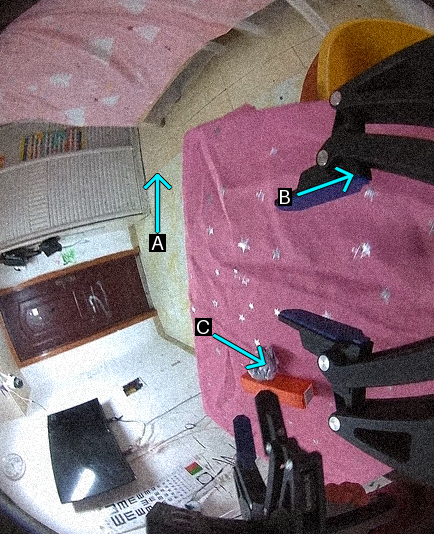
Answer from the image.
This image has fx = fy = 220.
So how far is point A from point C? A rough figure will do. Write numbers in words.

one hundred ninety-seven centimetres

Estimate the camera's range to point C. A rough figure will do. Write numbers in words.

twenty-one centimetres

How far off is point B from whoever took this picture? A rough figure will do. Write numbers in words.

six centimetres

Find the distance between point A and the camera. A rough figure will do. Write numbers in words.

one hundred eighty-two centimetres

